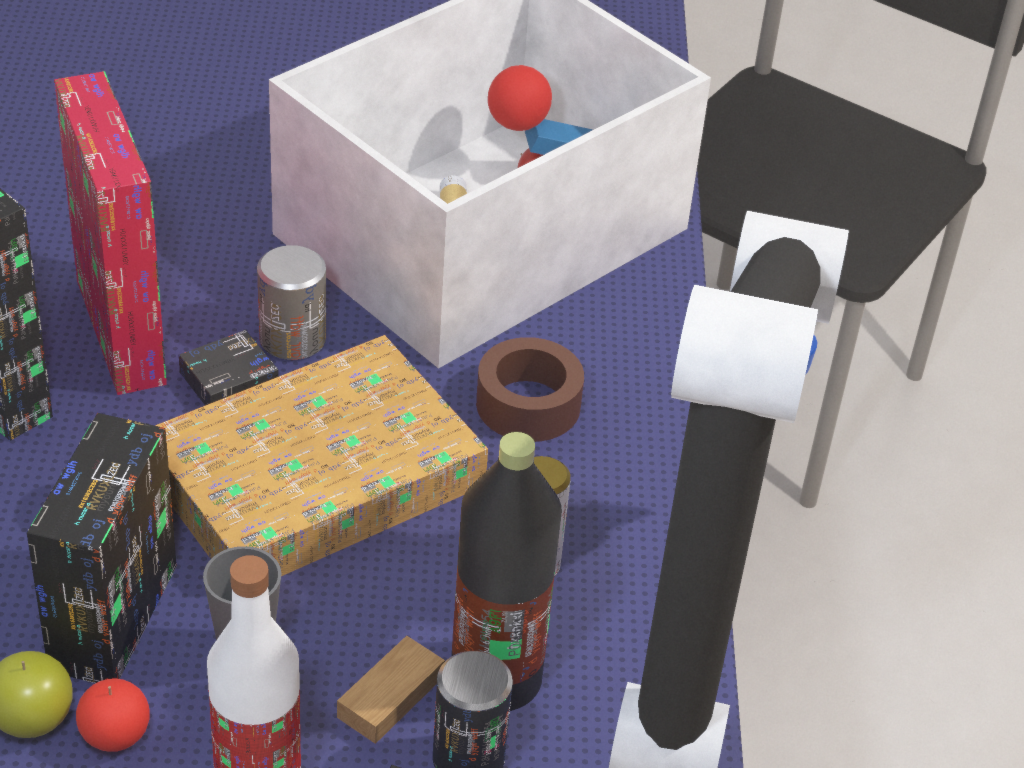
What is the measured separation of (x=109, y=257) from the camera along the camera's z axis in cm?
199.9

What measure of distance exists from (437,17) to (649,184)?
1.046ft

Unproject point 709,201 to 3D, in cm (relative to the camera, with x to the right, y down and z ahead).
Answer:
(29.6, -27.3, 295.9)

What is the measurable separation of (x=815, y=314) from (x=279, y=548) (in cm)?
72.8

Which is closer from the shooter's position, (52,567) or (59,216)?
(52,567)

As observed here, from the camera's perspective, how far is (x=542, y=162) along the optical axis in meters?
2.114

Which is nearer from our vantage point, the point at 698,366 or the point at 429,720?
the point at 698,366

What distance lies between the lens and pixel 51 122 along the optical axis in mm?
2477

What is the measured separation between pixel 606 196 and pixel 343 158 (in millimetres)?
305

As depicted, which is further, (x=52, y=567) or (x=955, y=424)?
(x=955, y=424)

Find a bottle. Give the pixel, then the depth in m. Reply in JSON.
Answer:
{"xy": [254, 680], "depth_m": 1.610}

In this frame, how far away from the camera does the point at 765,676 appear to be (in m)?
2.892

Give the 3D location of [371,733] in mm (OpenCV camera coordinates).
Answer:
(-129, 320, 1811)

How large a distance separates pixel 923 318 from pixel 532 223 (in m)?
1.315

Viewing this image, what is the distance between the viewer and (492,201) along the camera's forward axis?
2087 mm

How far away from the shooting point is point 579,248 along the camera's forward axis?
7.404 feet

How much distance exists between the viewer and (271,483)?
1.971 meters

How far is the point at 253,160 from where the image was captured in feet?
8.024
